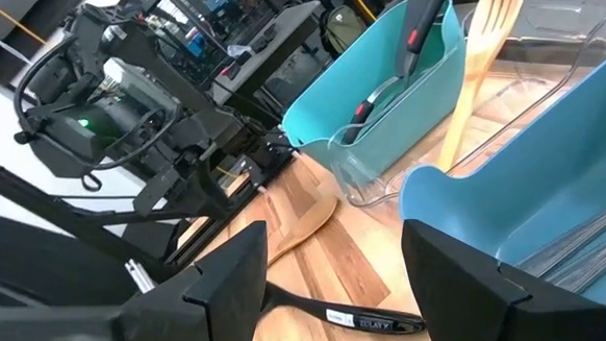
Am I right that pixel x=250, y=96 is closer to the camera than pixel x=500, y=279, or not? (yes/no)
Answer: no
how far away is pixel x=486, y=284 from the camera in this shot
Measure in meters. Number only.
Answer: 0.06
Of pixel x=252, y=301 and pixel x=106, y=267, which sits deeper in the scene?
Answer: pixel x=106, y=267
Pixel x=43, y=132 and pixel x=14, y=3: which is further from the camera?
Answer: pixel x=14, y=3
Give me the direct distance from pixel x=43, y=132 to pixel x=106, y=267. Measure in meters. Number only.
Answer: 2.97
